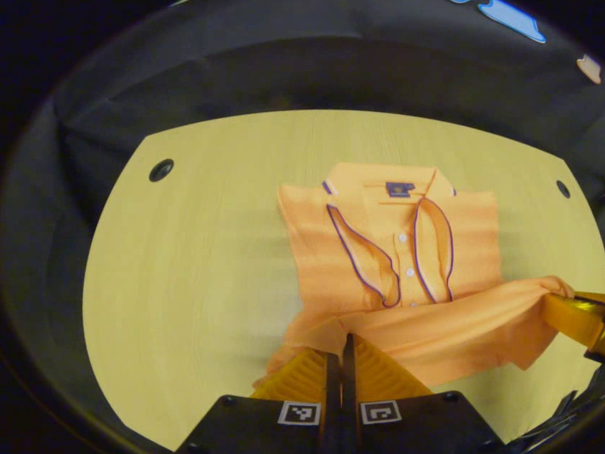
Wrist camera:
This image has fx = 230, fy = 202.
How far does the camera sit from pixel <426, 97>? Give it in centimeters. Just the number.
33.9
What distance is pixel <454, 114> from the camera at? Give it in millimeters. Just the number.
345
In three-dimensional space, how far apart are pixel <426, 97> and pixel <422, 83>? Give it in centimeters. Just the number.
3.8
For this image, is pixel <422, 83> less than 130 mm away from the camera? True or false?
false
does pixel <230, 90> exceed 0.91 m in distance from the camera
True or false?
false
